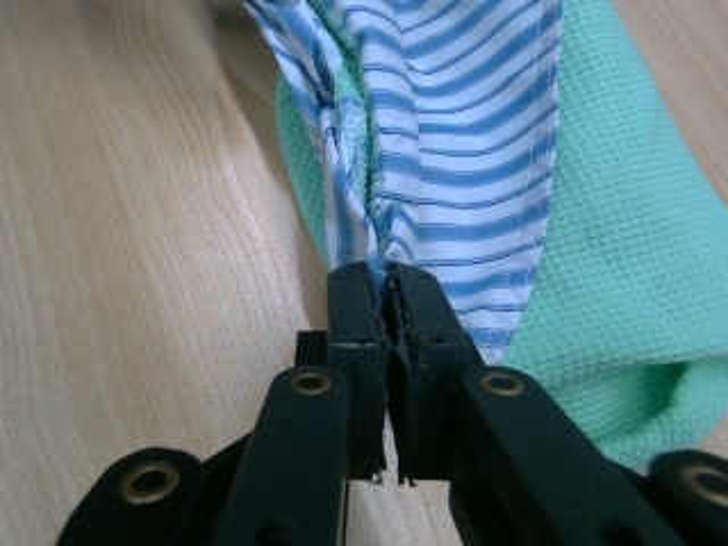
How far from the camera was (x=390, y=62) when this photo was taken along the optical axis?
116 millimetres

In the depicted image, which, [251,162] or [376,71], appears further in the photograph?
[251,162]

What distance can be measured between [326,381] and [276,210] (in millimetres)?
80

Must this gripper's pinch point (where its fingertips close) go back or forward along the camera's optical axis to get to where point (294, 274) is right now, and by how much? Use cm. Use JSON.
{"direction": "forward", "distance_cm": 2.1}

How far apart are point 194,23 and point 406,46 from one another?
6.9 centimetres

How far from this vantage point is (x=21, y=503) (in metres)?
0.101

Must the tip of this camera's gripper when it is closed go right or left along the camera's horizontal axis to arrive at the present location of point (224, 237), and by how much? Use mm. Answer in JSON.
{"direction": "left", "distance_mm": 41}

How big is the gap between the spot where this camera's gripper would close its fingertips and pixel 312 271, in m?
0.029

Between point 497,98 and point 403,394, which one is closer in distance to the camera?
point 403,394

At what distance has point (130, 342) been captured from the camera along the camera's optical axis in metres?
0.118

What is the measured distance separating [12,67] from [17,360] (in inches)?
3.45

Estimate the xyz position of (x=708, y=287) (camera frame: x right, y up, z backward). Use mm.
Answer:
(93, -4, -139)

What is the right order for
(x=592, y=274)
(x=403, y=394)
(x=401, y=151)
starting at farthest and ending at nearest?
(x=592, y=274)
(x=401, y=151)
(x=403, y=394)

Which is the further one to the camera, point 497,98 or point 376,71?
point 497,98

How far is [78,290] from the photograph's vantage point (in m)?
0.120

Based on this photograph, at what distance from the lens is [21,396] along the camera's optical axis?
109 mm

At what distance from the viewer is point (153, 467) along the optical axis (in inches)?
2.19

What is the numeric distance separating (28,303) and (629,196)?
0.527 feet

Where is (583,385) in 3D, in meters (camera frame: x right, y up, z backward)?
(0.049, -0.025, -0.113)

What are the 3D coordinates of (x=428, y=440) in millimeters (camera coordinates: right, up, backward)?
(10, -26, -76)

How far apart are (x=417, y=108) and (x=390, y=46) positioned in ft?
0.084

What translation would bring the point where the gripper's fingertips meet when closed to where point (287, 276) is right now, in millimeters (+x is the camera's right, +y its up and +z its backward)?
(-23, 5, -20)

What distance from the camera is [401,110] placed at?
113 millimetres

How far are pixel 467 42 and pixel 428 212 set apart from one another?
0.057 meters

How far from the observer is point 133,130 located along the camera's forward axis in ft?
0.455

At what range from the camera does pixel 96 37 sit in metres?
0.147

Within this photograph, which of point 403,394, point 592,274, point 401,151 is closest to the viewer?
point 403,394
